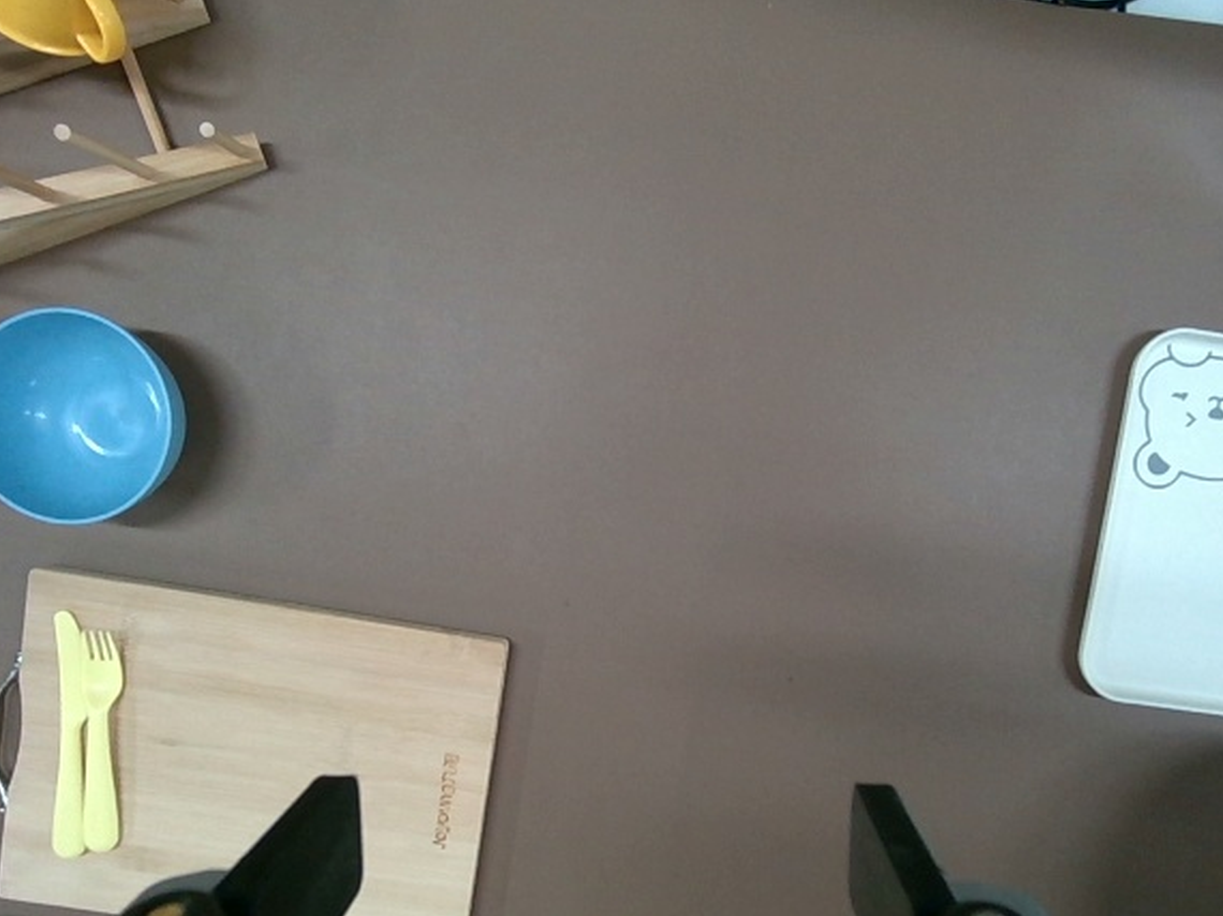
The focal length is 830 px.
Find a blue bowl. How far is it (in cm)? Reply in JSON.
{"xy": [74, 408], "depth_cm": 55.4}
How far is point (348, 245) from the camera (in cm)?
56.4
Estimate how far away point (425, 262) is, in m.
0.566
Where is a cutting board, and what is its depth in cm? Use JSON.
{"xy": [254, 698], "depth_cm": 57.2}
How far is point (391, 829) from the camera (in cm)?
58.3
